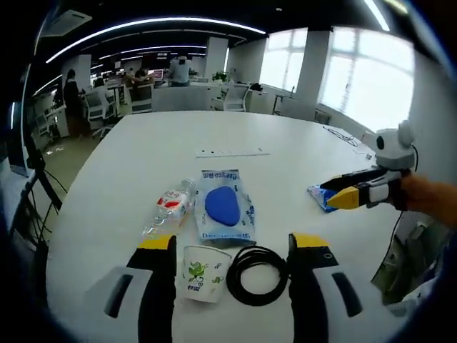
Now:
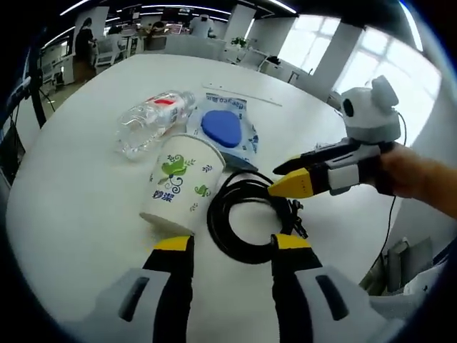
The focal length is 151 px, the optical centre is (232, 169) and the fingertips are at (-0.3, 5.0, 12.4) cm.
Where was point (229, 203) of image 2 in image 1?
[240, 270]
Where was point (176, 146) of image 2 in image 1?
[193, 254]
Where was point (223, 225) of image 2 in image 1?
[237, 287]
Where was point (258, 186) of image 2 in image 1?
[261, 253]
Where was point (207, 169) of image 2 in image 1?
[218, 266]
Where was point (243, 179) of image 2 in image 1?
[249, 251]
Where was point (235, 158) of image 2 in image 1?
[237, 240]
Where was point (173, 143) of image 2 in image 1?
[193, 251]
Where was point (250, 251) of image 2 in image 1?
[260, 298]
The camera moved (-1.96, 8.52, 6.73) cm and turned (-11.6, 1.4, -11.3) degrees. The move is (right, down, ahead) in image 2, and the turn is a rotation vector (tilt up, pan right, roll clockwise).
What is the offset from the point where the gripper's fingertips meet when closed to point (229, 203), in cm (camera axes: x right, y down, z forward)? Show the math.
In image 1: (240, 270)
Lens distortion: too large to triangulate
Estimated depth ~ 17.4 cm
Right of the camera = (x - centre x) * depth / focal length = (229 - 232) * 17.4 / 151 = -0.3 cm
Down from the camera = (y - centre y) * depth / focal length = (203 - 169) * 17.4 / 151 = 3.9 cm
From the fingertips = (right, down, depth) - fingertips = (-0.3, 3.9, 17.4) - (-0.3, 5.0, 12.4) = (0.0, -1.1, 5.0) cm
Between the fingers? no
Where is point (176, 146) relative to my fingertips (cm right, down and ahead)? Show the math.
In image 1: (193, 254)
Lens distortion: too large to triangulate
Estimated depth ~ 12.9 cm
Right of the camera ~ -5.2 cm
Down from the camera ~ -2.1 cm
From the fingertips = (right, down, depth) - fingertips = (-5.2, -2.1, 12.9) - (-0.3, 5.0, 12.4) = (-4.9, -7.1, 0.5) cm
Between the fingers? no
